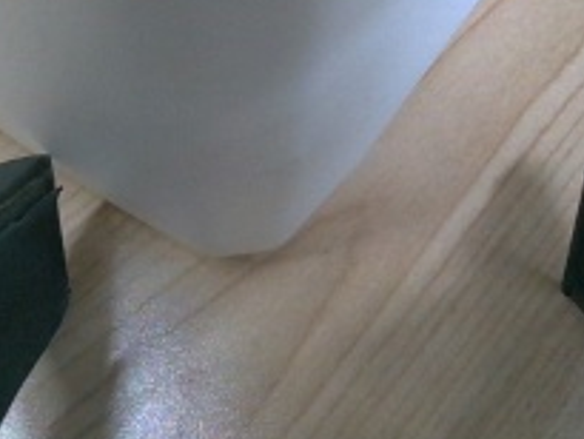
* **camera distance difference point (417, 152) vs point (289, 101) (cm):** 4.2
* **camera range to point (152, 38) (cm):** 7.0
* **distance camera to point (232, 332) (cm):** 11.3
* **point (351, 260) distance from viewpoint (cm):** 11.8
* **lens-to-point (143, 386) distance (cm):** 11.0
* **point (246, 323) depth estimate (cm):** 11.4
